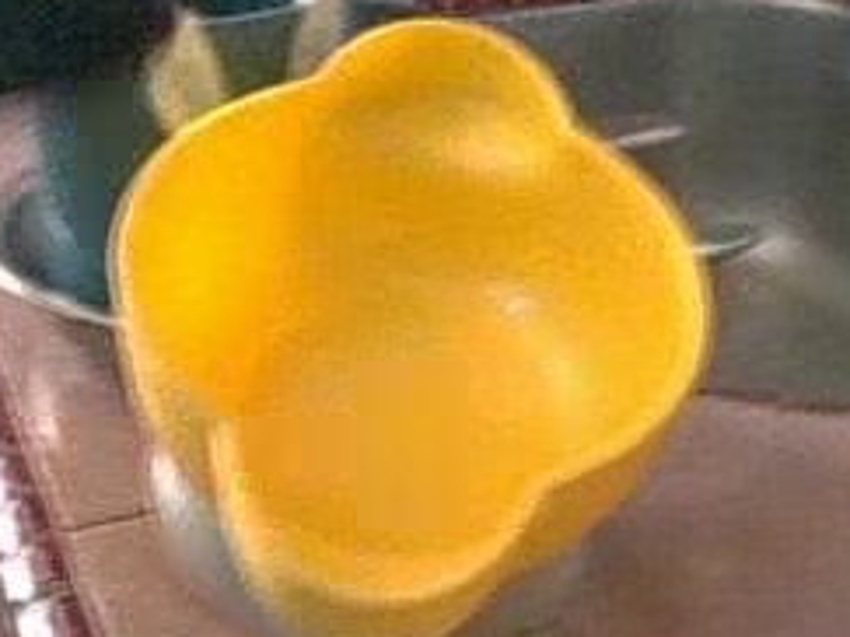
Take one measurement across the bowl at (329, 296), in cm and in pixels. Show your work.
Real size: about 10.4 cm
Opposite edges: (138, 175), (634, 489)
Size in the image = sqrt((634 - 138)^2 + (489 - 175)^2) = 587 px
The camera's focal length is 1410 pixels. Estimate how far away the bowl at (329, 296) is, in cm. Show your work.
Distance = focal length * real size / size in the image = 1410 * 10.4 / 587 = 25.0 cm
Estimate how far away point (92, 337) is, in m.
0.368
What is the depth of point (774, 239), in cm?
74.7
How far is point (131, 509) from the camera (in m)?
0.305
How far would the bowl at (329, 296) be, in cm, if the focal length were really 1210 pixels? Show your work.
Distance = focal length * real size / size in the image = 1210 * 10.4 / 587 = 21.4 cm
